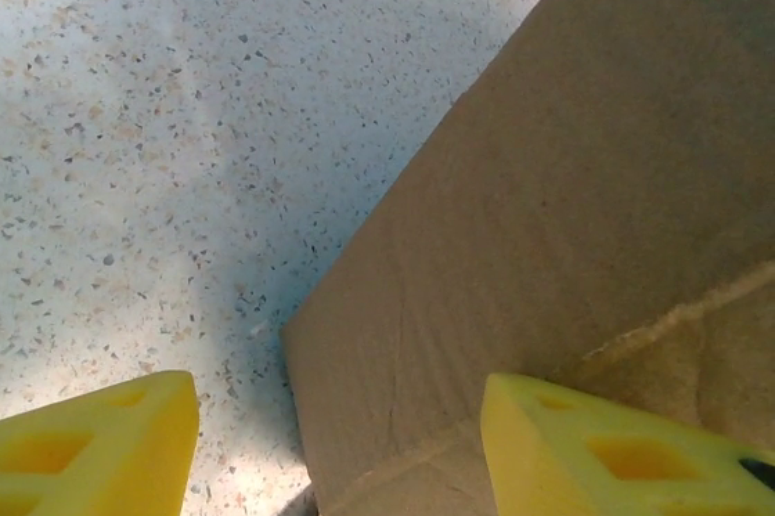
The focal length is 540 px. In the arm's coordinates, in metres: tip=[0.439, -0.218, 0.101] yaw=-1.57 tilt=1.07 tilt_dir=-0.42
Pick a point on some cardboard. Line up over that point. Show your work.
Cardboard: at (573, 237)
Going straight down, the gripper lands at: (164, 426)
Offset right in the image ≈ 0.020 m
Offset up in the image ≈ 0.023 m
Image right, in the arm's axes = (cos(yaw), sin(yaw)) = (cos(-1.57), sin(-1.57)) = (0.001, -1.000)
Image up, in the arm's axes = (-sin(yaw), cos(yaw)) = (1.000, 0.001)
Move = offset right × image right + offset up × image up = 0.020 × (0.001, -1.000) + 0.023 × (1.000, 0.001) = (0.023, -0.020) m
New position = tip + move = (0.439, -0.218) + (0.023, -0.020) = (0.462, -0.238) m
Length of the move = √(0.023² + (-0.020)²) = 0.030 m
Lined up before the move (within 0.02 m)? 0.030 ≥ 0.02, so no
